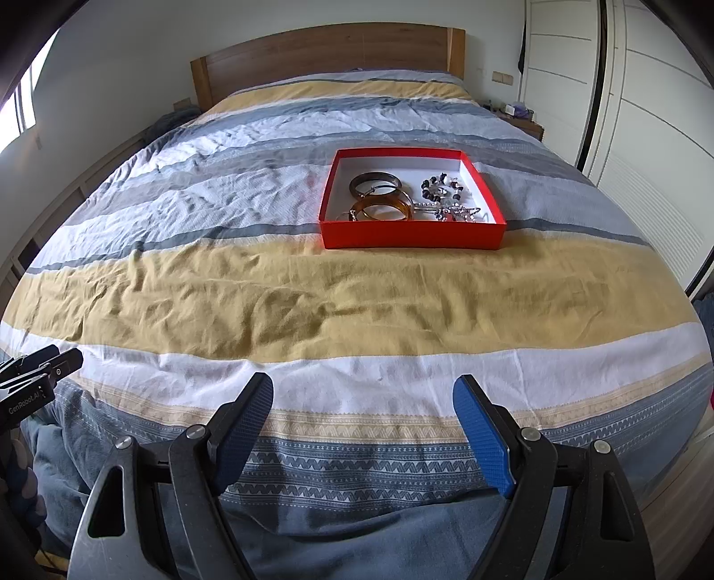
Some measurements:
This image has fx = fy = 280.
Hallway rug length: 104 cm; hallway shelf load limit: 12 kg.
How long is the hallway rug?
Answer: 104 cm
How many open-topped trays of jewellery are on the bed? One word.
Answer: One
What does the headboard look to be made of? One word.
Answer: Wood
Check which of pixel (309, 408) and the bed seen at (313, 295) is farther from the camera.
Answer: The bed seen at (313, 295) sits farther back.
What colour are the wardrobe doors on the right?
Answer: White or off-white
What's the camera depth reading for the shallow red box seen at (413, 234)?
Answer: I'd estimate 27.6 cm.
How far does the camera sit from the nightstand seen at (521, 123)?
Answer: Maybe 124.9 cm.
